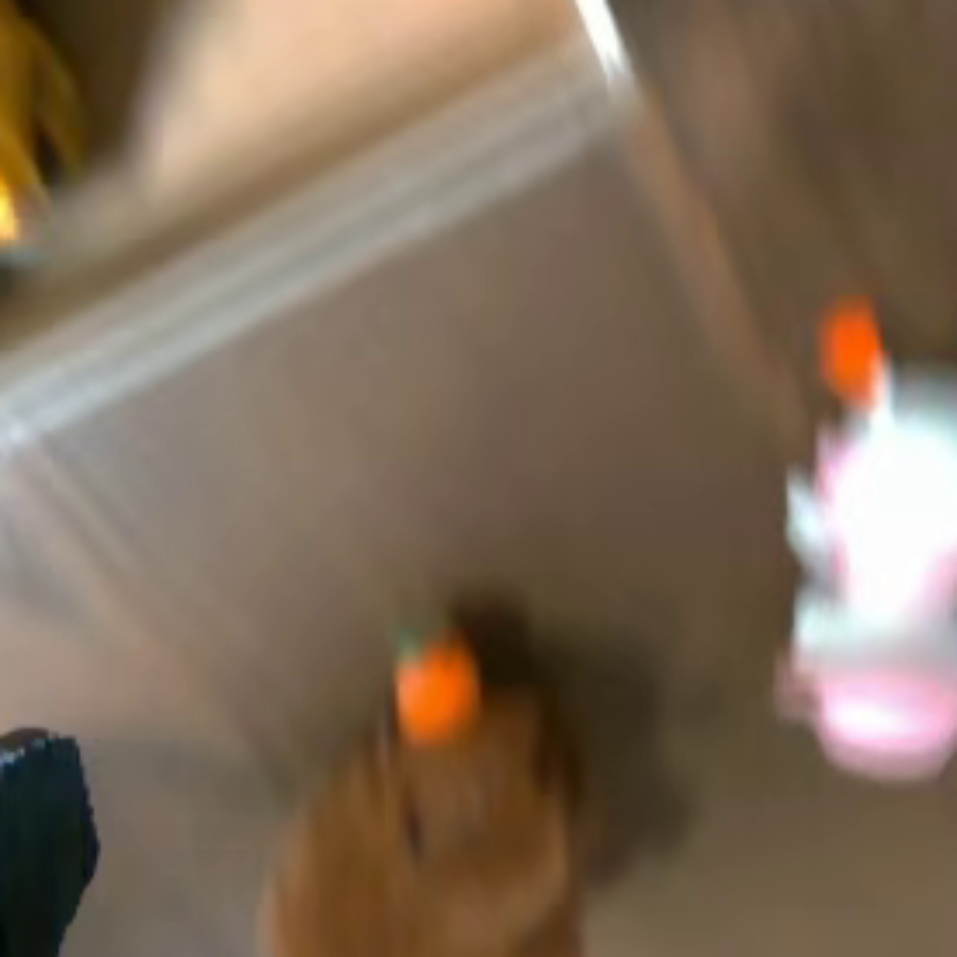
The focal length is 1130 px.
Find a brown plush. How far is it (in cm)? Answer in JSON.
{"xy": [417, 920], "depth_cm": 28.1}
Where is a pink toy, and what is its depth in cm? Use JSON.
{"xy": [920, 504], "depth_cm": 28.9}
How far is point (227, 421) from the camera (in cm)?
28.8
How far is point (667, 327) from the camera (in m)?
0.302
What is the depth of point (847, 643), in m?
0.303
